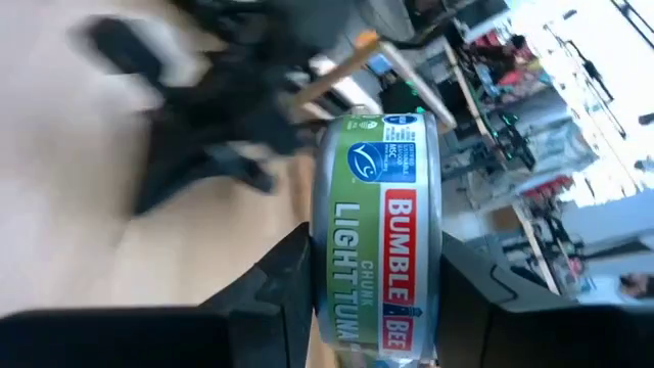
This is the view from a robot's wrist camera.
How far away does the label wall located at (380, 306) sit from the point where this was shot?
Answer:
8.5 centimeters
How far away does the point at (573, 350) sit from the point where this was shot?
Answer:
4.2 centimeters
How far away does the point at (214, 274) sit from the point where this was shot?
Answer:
28.7 centimeters
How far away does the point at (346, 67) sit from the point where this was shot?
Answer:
38.3 centimeters
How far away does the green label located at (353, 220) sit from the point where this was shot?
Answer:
8.5 centimeters
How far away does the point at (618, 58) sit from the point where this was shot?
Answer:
295.1 centimeters
